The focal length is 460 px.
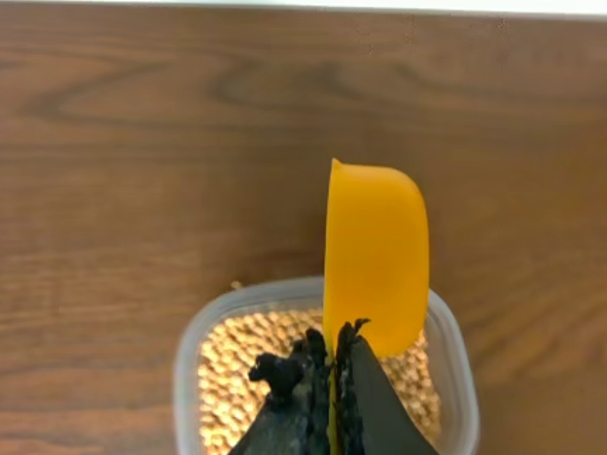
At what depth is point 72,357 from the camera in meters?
0.30

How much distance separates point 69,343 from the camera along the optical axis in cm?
30.2

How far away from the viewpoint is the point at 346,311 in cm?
12.0

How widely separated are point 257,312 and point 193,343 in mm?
41

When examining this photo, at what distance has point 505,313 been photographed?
0.34m

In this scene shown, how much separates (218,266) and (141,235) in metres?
0.06

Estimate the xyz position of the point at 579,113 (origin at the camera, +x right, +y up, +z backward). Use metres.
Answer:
(0.268, 0.111, -0.426)

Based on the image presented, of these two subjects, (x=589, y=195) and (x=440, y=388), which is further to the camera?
(x=589, y=195)

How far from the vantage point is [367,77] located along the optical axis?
16.04 inches

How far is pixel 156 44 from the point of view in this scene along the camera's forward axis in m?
0.39

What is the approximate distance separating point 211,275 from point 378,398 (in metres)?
0.27

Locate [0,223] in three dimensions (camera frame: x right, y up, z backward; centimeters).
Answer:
(-20.9, 0.3, -32.3)

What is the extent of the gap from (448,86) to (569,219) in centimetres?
16.1

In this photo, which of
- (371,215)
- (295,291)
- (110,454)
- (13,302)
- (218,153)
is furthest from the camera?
(218,153)

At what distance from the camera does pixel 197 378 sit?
24.5 cm

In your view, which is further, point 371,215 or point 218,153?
point 218,153

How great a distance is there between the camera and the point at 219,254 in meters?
0.33

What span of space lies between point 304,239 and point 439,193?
0.400 feet

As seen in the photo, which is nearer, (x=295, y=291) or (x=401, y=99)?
(x=295, y=291)

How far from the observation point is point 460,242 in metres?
0.36

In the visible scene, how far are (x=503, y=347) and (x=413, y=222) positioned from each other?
0.26m

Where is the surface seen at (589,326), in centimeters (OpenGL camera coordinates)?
(22.6, -7.8, -34.9)

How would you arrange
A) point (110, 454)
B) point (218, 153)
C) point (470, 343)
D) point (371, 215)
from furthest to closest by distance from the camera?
1. point (218, 153)
2. point (470, 343)
3. point (110, 454)
4. point (371, 215)
